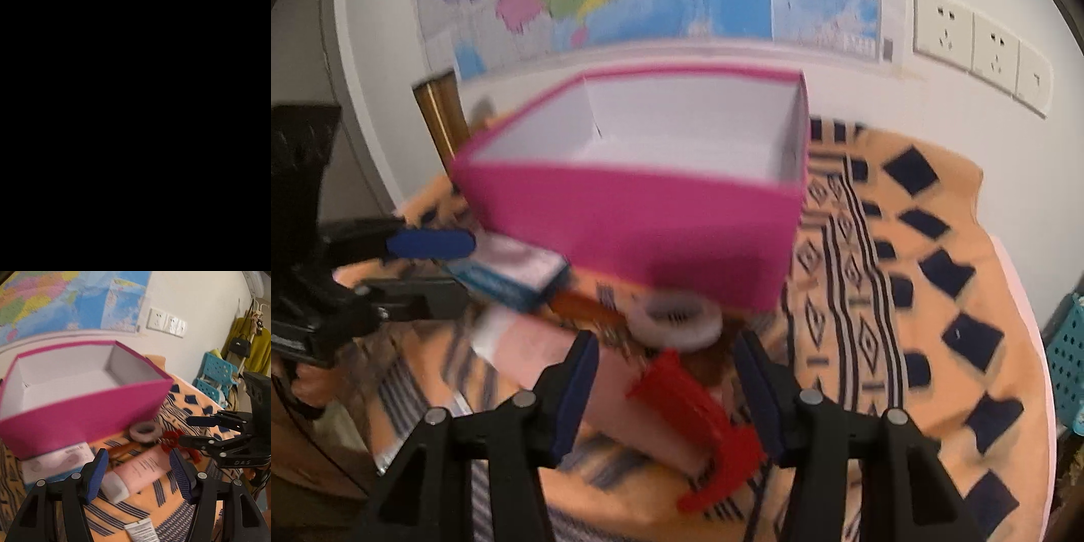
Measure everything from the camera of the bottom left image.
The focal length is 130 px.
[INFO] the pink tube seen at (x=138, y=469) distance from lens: 16.4 cm
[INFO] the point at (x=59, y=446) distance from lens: 16.4 cm
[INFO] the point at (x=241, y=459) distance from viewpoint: 10.5 cm
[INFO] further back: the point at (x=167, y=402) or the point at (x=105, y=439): the point at (x=167, y=402)
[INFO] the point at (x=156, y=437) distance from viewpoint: 22.2 cm
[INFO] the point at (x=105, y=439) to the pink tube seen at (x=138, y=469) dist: 9.1 cm
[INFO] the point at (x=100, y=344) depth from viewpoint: 34.6 cm
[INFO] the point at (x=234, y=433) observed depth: 32.6 cm
